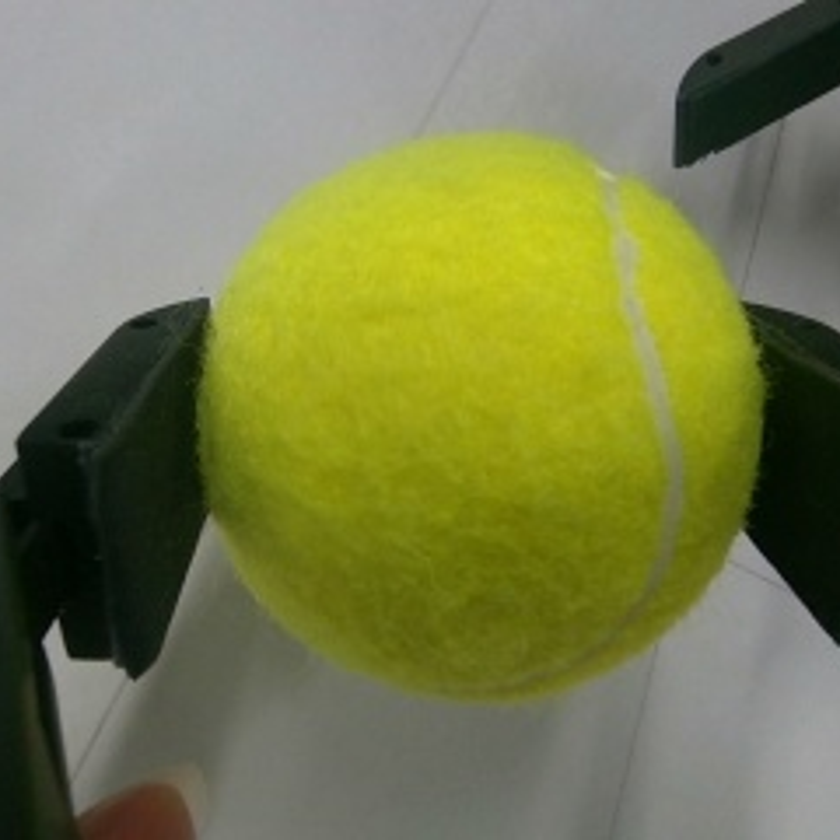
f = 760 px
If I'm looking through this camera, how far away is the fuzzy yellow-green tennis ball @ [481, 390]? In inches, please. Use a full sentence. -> Measured from the camera, the fuzzy yellow-green tennis ball @ [481, 390] is 3.0 inches away.
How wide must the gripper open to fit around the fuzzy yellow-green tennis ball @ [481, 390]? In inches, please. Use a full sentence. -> The physical width of the fuzzy yellow-green tennis ball @ [481, 390] comes out to 2.6 inches.
